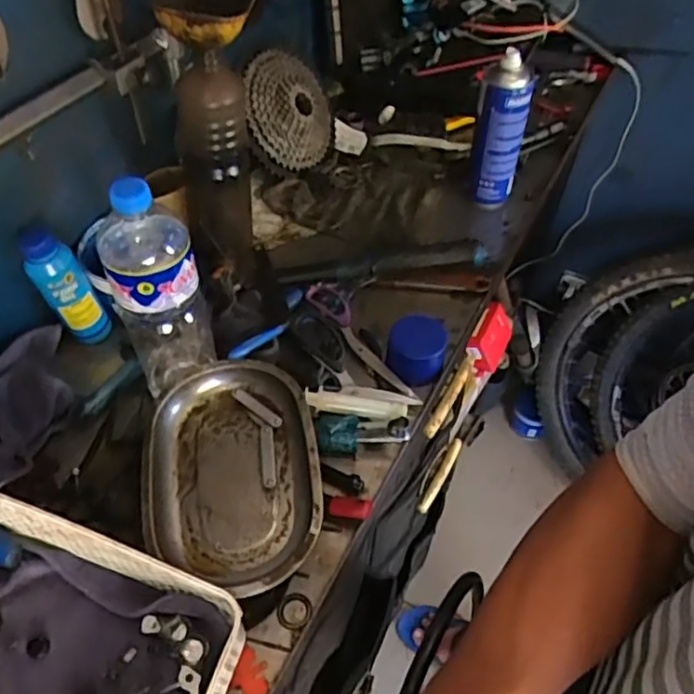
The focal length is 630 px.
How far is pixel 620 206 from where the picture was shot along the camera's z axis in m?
1.370

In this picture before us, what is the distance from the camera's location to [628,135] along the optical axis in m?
1.222

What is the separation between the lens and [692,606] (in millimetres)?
310

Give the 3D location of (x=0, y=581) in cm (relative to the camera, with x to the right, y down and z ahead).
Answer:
(-28.5, 19.3, 52.0)

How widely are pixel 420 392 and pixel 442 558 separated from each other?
96.8 centimetres

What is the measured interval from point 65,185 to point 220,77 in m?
0.199

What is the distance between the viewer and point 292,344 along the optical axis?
0.694 m

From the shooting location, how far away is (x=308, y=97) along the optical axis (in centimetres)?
89.5

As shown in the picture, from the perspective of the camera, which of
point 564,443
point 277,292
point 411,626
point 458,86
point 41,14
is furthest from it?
point 564,443

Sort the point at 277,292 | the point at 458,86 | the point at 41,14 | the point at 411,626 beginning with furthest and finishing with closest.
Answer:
the point at 411,626, the point at 458,86, the point at 277,292, the point at 41,14

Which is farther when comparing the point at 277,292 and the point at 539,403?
the point at 539,403

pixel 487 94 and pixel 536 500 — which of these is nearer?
pixel 487 94

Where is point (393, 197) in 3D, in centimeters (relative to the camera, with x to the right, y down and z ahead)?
(6.7, -21.3, 90.2)

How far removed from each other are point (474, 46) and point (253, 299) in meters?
0.666

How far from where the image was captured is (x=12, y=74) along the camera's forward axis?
0.552 metres

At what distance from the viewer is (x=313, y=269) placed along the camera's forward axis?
0.785 meters

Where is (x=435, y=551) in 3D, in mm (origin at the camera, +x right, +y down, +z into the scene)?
(214, 491, 1520)

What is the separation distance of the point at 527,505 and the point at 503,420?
8.58 inches

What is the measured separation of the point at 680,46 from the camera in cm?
105.7

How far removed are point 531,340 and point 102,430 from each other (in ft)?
3.288

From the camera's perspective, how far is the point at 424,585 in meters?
1.514

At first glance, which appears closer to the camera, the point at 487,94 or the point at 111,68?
the point at 111,68

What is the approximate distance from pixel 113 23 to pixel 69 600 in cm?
53.0
